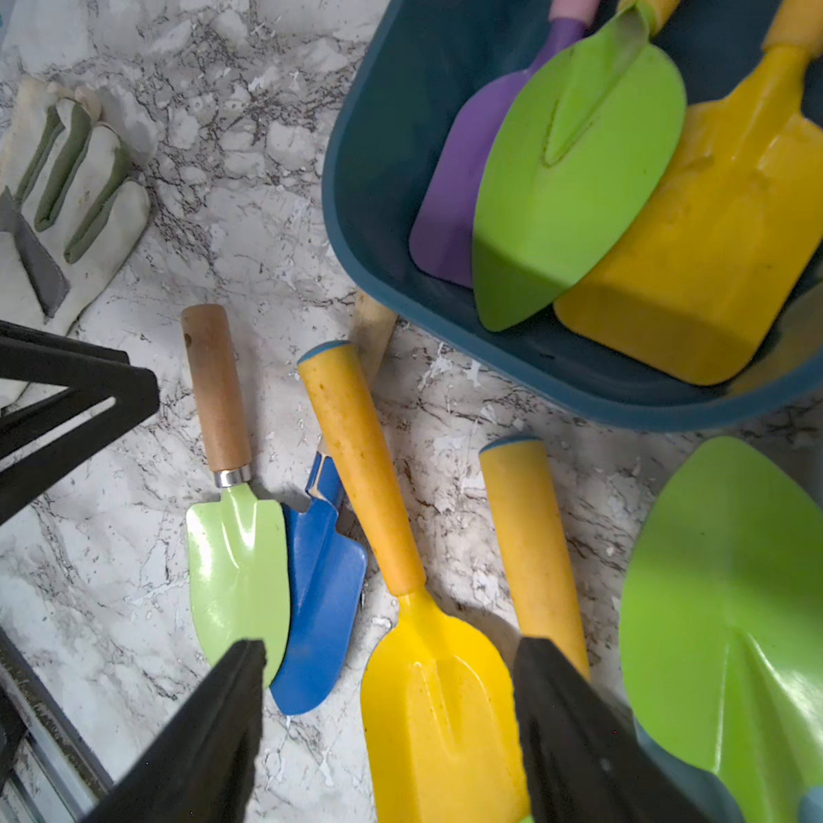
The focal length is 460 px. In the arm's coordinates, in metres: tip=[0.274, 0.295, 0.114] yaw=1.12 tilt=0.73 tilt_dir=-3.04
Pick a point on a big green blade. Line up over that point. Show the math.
Big green blade: at (760, 658)
Where the gripper would land: (491, 576)
Offset right in the image: about 0.086 m
Offset up in the image: about -0.014 m
Image right, in the arm's axes = (cos(yaw), sin(yaw)) = (cos(1.12), sin(1.12)) = (0.436, 0.900)
Image up, in the arm's axes = (-sin(yaw), cos(yaw)) = (-0.900, 0.436)
Move = offset right * image right + offset up * image up = 0.086 * (0.436, 0.900) + (-0.014) * (-0.900, 0.436) = (0.050, 0.071) m
Target = tip + move = (0.274, 0.295) + (0.050, 0.071) = (0.324, 0.366) m
Length of the move = sqrt(0.050^2 + 0.071^2) = 0.087 m
Already lined up (within 0.02 m)? 0.087 >= 0.02, so no
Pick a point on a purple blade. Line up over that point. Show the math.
Purple blade: at (440, 232)
Where the gripper would land: (491, 576)
Offset right in the image: about -0.014 m
Offset up in the image: about 0.137 m
Image right, in the arm's axes = (cos(yaw), sin(yaw)) = (cos(1.12), sin(1.12)) = (0.436, 0.900)
Image up, in the arm's axes = (-sin(yaw), cos(yaw)) = (-0.900, 0.436)
Move = offset right * image right + offset up * image up = -0.014 * (0.436, 0.900) + 0.137 * (-0.900, 0.436) = (-0.129, 0.047) m
Target = tip + move = (0.274, 0.295) + (-0.129, 0.047) = (0.145, 0.342) m
Length of the move = sqrt((-0.129)^2 + 0.047^2) = 0.137 m
Already lined up (within 0.02 m)? 0.137 >= 0.02, so no
